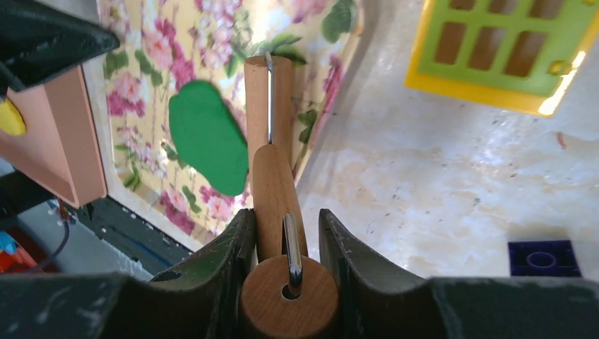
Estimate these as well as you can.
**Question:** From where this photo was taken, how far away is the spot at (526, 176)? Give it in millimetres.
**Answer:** The depth is 173 mm.

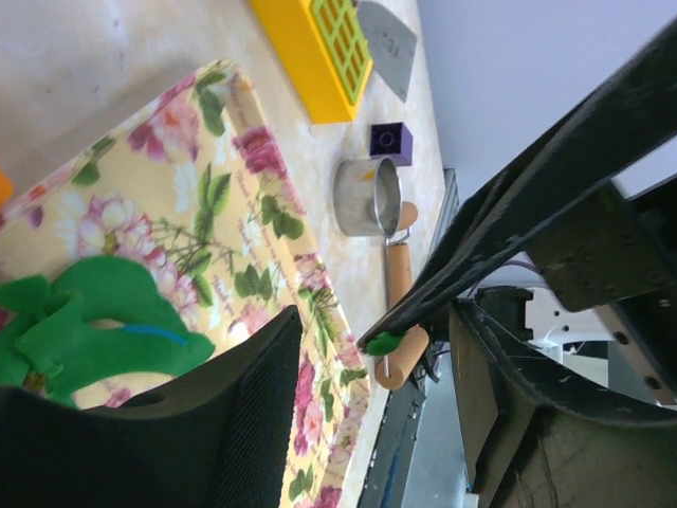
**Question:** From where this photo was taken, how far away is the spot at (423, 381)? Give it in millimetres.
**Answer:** The depth is 601 mm.

